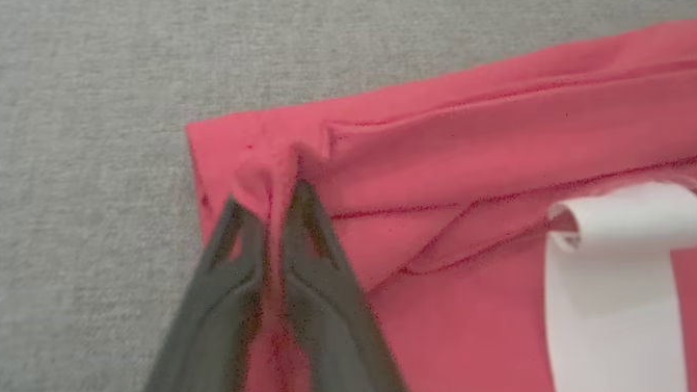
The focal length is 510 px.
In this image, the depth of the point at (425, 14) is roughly 16.7 cm.
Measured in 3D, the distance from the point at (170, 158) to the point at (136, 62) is 3.8 cm.
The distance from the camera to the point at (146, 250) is 11.7 cm.
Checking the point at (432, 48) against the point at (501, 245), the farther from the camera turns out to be the point at (432, 48).
